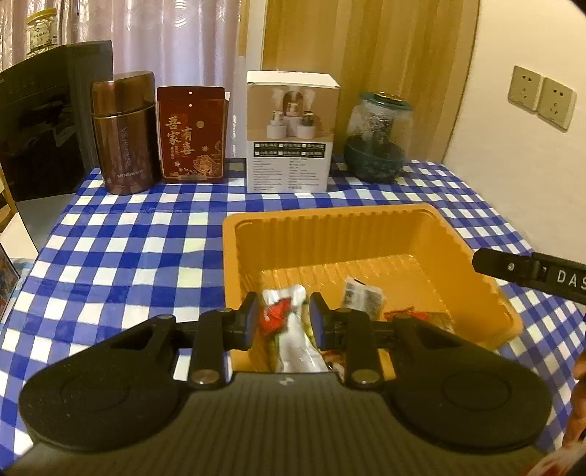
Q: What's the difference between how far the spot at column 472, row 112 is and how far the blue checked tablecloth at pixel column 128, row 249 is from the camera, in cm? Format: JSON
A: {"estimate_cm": 21.1}
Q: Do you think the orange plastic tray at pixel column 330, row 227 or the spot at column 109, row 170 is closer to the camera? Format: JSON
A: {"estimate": "orange plastic tray at pixel column 330, row 227"}
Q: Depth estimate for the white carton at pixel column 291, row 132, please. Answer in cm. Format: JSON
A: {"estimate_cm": 39.0}
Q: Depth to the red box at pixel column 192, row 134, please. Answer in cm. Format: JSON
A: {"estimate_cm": 39.6}
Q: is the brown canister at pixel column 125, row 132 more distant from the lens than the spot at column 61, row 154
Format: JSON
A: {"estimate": false}
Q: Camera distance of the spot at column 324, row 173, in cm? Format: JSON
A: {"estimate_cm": 44.2}
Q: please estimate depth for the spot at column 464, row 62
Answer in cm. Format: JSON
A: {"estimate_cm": 47.4}
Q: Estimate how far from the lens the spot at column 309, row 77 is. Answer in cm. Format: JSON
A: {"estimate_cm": 37.1}
